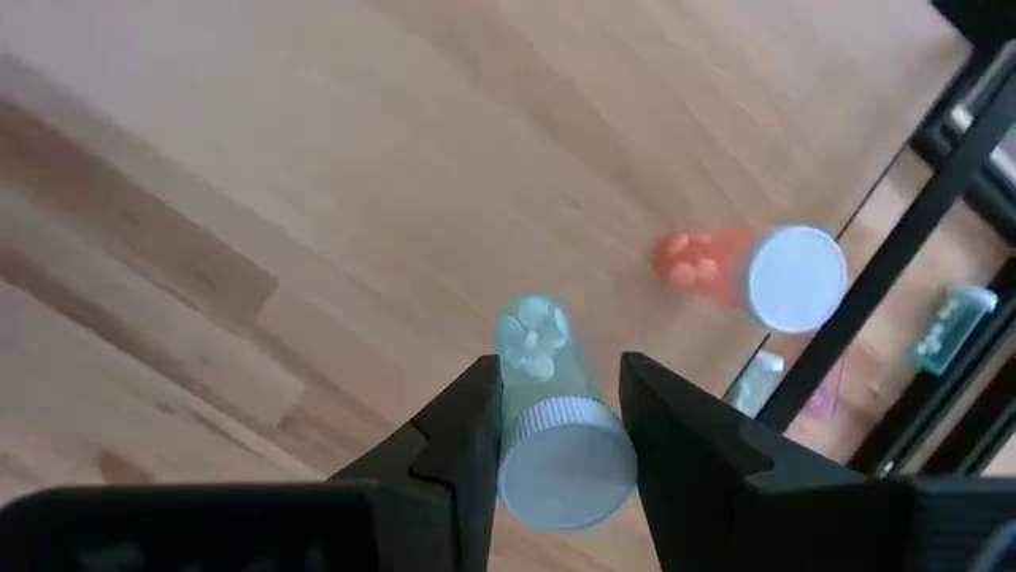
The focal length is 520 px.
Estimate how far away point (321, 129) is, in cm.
16.0
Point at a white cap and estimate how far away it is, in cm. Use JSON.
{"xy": [569, 463], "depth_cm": 8.8}
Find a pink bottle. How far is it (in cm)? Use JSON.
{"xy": [770, 272], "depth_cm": 12.0}
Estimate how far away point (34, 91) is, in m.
0.275
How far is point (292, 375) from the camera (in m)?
0.313
